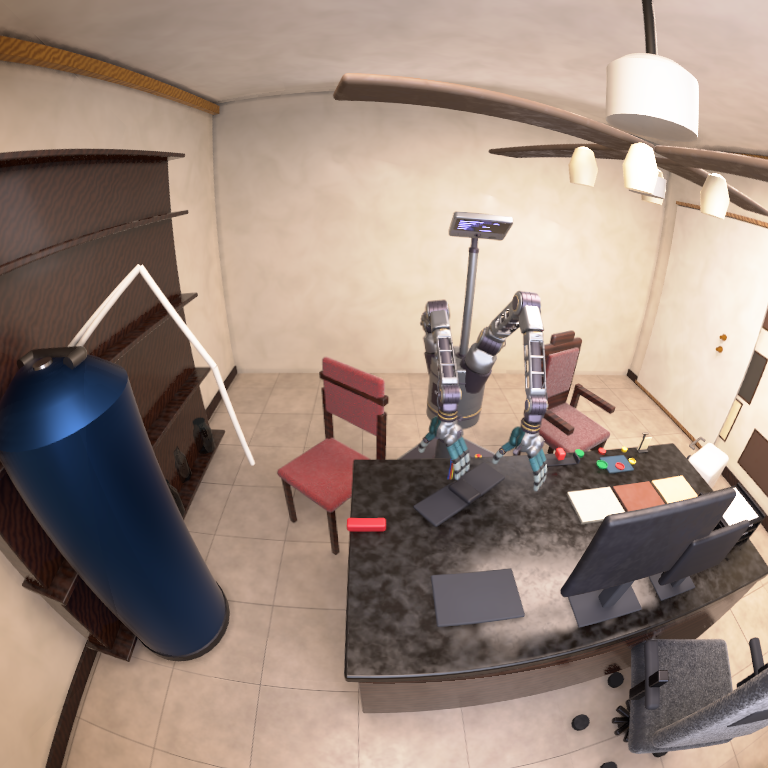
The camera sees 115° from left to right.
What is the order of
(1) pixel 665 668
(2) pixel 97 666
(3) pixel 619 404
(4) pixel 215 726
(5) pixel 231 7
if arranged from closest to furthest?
1. (1) pixel 665 668
2. (5) pixel 231 7
3. (4) pixel 215 726
4. (2) pixel 97 666
5. (3) pixel 619 404

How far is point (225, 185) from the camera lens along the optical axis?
3.262 meters

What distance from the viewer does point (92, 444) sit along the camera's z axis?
915mm

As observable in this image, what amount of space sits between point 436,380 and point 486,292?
2123mm

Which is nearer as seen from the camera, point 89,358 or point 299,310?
point 89,358

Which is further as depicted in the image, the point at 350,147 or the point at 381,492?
the point at 350,147

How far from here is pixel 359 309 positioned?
13.091 ft

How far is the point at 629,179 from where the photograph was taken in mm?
714

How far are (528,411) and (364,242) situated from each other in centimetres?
279.6

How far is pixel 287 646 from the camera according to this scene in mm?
1654

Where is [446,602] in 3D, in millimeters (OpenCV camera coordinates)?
(220, 768, 1179)

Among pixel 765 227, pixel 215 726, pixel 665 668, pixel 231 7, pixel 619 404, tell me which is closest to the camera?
pixel 665 668

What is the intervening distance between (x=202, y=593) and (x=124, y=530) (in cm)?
66.9

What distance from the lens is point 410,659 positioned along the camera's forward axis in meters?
1.000

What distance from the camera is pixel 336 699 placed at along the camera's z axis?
1.408 meters

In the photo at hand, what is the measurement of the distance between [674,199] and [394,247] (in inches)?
133.95

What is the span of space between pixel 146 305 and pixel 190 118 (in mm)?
1944

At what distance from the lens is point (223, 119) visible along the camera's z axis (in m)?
2.913

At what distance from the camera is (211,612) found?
1570 millimetres

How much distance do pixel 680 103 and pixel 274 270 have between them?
371.5 centimetres

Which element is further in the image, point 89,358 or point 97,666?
point 97,666

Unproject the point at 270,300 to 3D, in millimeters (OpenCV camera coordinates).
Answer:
(-1217, -895, 3901)

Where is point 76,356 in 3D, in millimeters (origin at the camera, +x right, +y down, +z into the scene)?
(-992, -89, 949)
